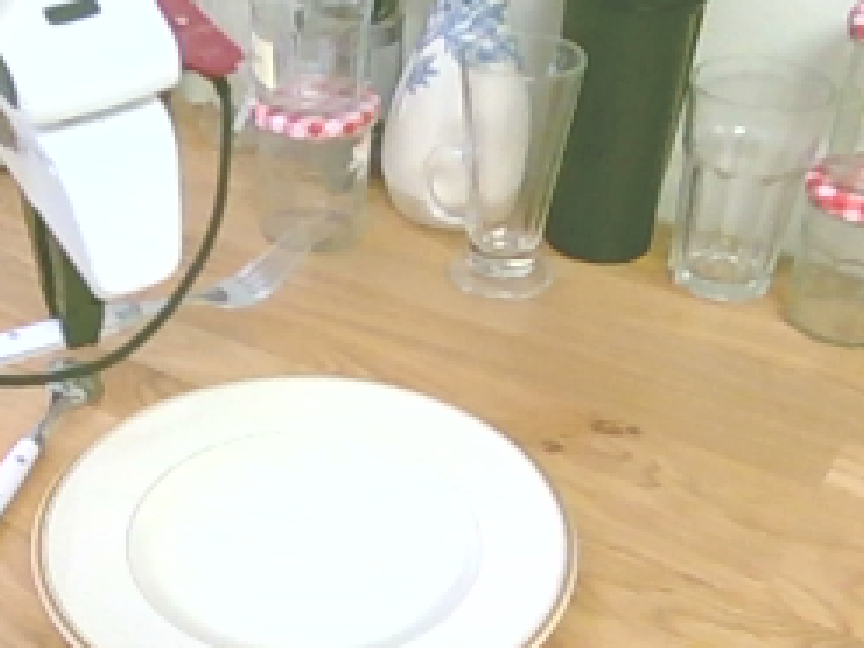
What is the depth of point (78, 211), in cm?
52.0
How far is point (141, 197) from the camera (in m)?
0.527
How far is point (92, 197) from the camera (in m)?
0.518
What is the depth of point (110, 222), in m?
0.526
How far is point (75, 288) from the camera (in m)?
0.647
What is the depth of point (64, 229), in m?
0.564
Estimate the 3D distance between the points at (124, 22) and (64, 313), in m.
0.179
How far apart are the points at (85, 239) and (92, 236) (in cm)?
0.4
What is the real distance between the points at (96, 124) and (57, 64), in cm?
2.7
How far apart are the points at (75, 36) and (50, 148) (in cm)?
4.1
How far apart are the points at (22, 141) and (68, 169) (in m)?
0.080
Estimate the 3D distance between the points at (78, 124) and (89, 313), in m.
0.163
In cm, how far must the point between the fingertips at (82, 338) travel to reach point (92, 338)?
1.0
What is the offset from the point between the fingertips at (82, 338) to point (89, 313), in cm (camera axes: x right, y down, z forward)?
0.7, -0.9, -2.3
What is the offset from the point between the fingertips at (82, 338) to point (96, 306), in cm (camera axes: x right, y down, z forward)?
1.0, -1.2, -2.5
